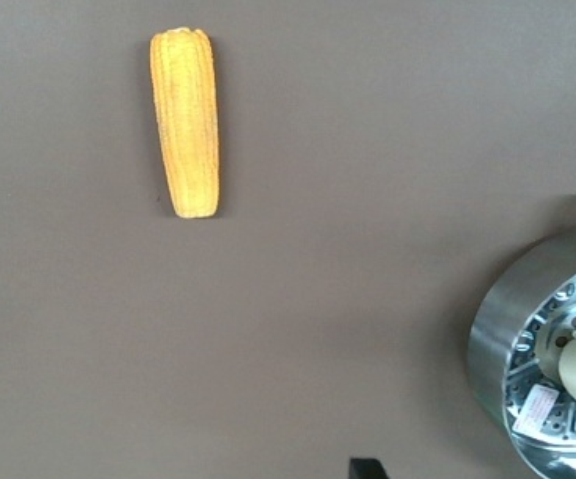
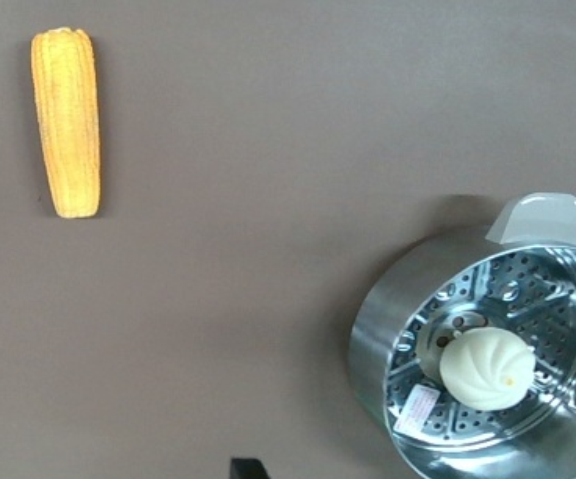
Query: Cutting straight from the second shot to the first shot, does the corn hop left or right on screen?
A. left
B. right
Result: B. right
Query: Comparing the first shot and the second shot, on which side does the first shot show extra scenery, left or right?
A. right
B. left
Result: B. left
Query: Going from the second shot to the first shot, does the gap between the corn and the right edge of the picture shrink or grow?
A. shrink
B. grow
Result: A. shrink
